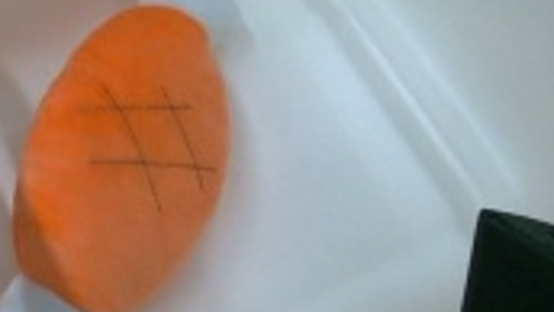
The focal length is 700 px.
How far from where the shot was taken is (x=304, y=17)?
34.5cm

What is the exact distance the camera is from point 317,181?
312 millimetres

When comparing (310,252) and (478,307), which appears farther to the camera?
(310,252)

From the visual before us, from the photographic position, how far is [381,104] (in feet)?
1.099

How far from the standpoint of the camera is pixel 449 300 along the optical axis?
0.996ft

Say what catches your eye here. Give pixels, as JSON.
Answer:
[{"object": "orange cross-hatched wrapped sweet", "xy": [127, 159]}]

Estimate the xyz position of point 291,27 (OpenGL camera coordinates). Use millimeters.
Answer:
(5, 60, -342)

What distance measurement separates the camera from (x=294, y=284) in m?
0.290

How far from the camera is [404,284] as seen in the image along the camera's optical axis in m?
0.302

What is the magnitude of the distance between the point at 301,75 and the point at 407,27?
54 mm

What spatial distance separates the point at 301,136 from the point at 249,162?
0.027m

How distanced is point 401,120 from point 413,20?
0.155 feet

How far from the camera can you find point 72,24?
0.293 meters

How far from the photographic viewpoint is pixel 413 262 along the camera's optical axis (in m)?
0.308

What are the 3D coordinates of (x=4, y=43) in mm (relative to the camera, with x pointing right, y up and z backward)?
(-112, 48, -278)

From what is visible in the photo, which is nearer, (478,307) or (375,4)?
(478,307)

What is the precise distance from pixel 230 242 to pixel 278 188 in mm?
33
